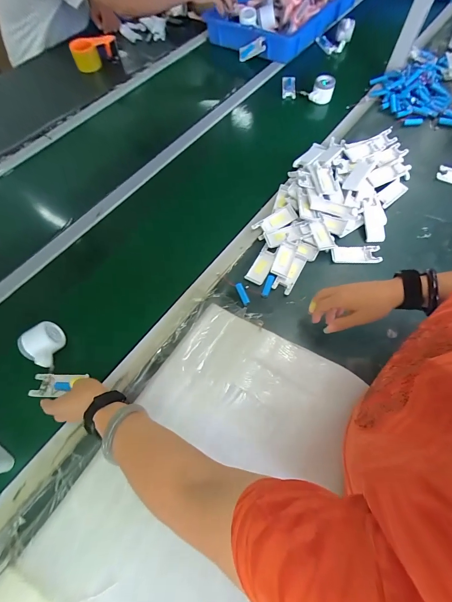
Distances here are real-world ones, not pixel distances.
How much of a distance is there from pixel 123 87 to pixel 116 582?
50.64 inches

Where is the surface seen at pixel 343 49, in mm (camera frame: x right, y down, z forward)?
(415, -893, 971)

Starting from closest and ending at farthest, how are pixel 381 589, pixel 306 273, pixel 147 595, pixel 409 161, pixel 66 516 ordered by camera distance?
1. pixel 381 589
2. pixel 147 595
3. pixel 66 516
4. pixel 306 273
5. pixel 409 161

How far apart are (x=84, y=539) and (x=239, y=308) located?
0.444 meters

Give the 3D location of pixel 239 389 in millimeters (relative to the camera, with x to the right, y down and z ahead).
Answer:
(24, 158, 488)

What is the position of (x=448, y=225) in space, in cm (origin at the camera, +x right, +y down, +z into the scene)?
(51.8, -17.6, 63.8)

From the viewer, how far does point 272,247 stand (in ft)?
2.013

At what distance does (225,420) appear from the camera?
1.542 ft

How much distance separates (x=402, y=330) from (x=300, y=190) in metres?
0.379

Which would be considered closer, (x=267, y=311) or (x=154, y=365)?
(x=154, y=365)

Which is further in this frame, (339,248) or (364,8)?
(364,8)

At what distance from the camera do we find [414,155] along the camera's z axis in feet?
2.347

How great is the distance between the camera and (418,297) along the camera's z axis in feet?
1.285

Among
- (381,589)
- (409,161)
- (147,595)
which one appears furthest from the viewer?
(409,161)

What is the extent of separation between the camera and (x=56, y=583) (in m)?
0.389

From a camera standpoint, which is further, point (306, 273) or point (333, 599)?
point (306, 273)

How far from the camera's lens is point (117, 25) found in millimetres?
1048

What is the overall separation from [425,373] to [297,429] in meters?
0.280

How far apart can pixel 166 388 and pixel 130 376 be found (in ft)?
0.269

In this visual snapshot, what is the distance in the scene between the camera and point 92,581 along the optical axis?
0.388m

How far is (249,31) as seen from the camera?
2.996 feet

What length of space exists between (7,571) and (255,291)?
586mm

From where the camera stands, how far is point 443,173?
0.691m
